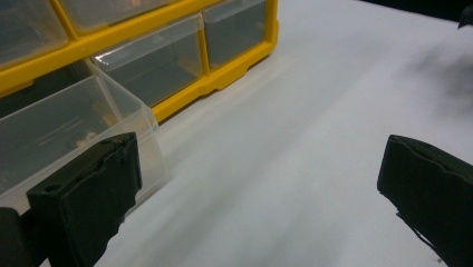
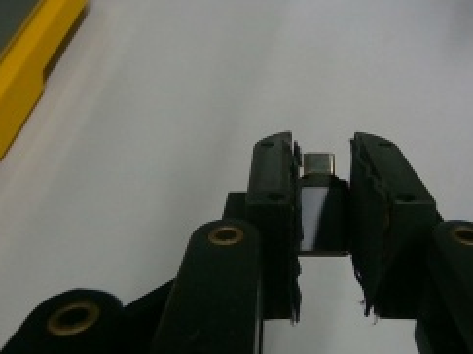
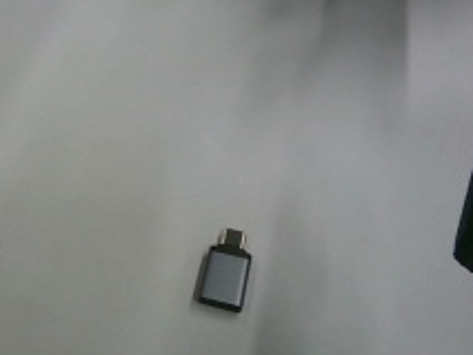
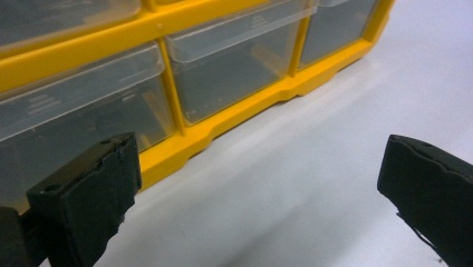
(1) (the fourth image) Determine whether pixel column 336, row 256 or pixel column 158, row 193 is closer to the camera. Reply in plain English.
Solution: Pixel column 336, row 256 is in front.
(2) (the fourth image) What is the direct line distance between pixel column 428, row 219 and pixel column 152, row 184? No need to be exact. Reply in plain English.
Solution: Somewhere around 17 cm.
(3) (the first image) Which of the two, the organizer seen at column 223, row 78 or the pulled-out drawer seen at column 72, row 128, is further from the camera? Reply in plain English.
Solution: That's the organizer.
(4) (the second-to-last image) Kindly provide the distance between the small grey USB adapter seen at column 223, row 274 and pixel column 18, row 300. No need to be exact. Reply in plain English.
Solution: The distance is about 7 cm.
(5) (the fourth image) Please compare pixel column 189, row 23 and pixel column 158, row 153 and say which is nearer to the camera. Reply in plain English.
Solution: pixel column 189, row 23
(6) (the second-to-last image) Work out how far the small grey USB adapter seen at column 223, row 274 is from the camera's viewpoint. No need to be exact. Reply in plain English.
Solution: Looks like 16 cm.
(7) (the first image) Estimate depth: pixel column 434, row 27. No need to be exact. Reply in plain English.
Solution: Close to 43 cm.
